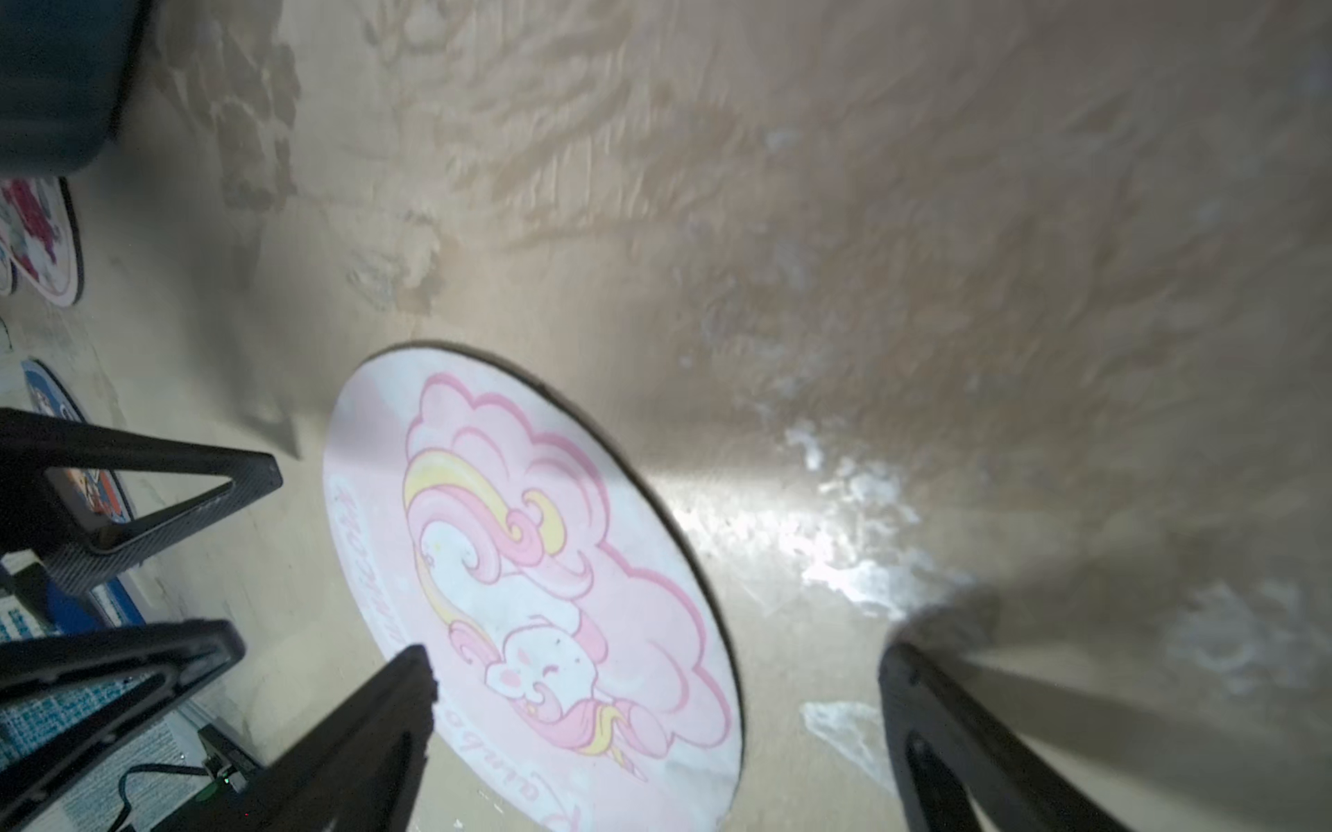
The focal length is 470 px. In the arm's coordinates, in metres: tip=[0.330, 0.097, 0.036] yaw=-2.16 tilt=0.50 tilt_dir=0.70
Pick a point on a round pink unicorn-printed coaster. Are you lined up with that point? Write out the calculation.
Round pink unicorn-printed coaster: pixel (515, 561)
Where the gripper would land: (711, 595)
Error right in the picture ~ -0.067 m
Error up in the picture ~ -0.013 m (measured parallel to the ground, though from here the point appears above the landing spot)
Picture right, in the arm's axes = (cos(yaw), sin(yaw)) = (cos(-2.16), sin(-2.16)) = (-0.556, -0.831)
Picture up, in the arm's axes = (-sin(yaw), cos(yaw)) = (0.831, -0.556)
Move = error right * picture right + error up * picture up = -0.067 * (-0.556, -0.831) + (-0.013) * (0.831, -0.556) = (0.026, 0.063) m
Goal = tip + move = (0.330, 0.097) + (0.026, 0.063) = (0.356, 0.160) m
Distance to move = sqrt(0.026**2 + 0.063**2) = 0.068 m
Lined up (within 0.02 m)? 0.068 >= 0.02, so no
